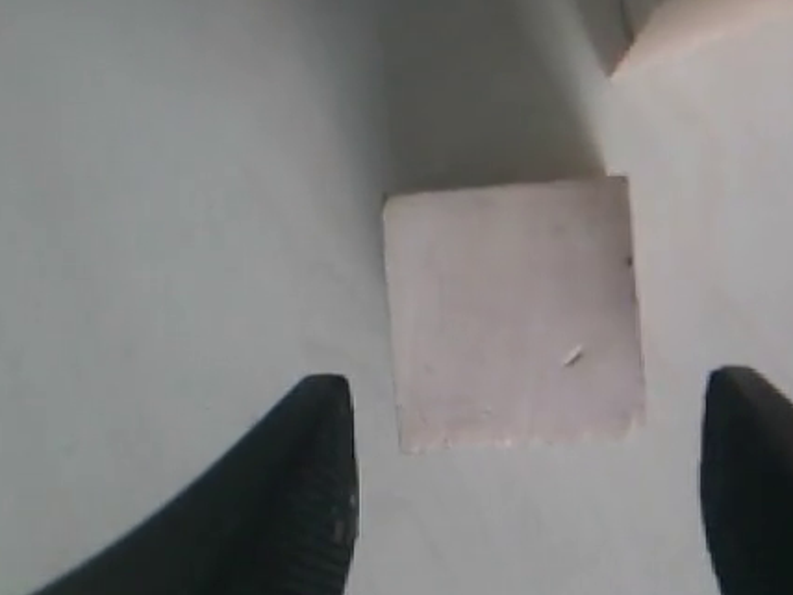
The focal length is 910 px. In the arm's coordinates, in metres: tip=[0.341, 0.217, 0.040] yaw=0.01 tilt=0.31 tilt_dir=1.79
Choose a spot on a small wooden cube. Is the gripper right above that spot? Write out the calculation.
Small wooden cube: at (516, 314)
Going straight down, the gripper lands at: (534, 395)
Error right in the picture ≈ -0.003 m
Error up in the picture ≈ 0.012 m
Picture right, in the arm's axes = (cos(yaw), sin(yaw)) = (cos(0.01), sin(0.01)) = (1.000, 0.010)
Picture up, in the arm's axes = (-sin(yaw), cos(yaw)) = (-0.010, 1.000)
Move = error right * picture right + error up * picture up = -0.003 * (1.000, 0.010) + 0.012 * (-0.010, 1.000) = (-0.003, 0.012) m
New position = tip + move = (0.341, 0.217) + (-0.003, 0.012) = (0.338, 0.229) m
Distance to move = sqrt((-0.003)^2 + 0.012^2) = 0.012 m
Lined up (within 0.02 m)? 0.012 < 0.02, so yes
